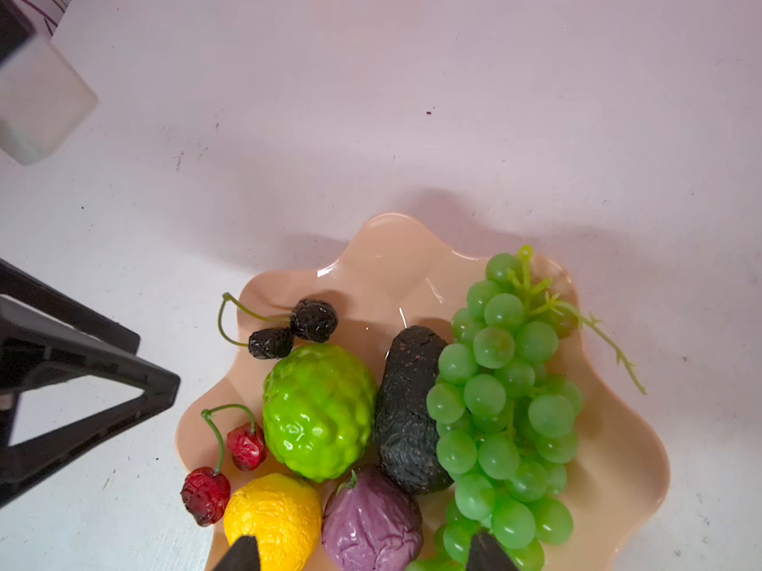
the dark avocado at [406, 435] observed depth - 206 mm
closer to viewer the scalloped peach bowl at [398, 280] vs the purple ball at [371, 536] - The purple ball
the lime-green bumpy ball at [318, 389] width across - 61 mm
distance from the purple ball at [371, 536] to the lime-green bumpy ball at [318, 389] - 75 mm
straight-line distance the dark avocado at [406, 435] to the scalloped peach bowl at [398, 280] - 96 mm
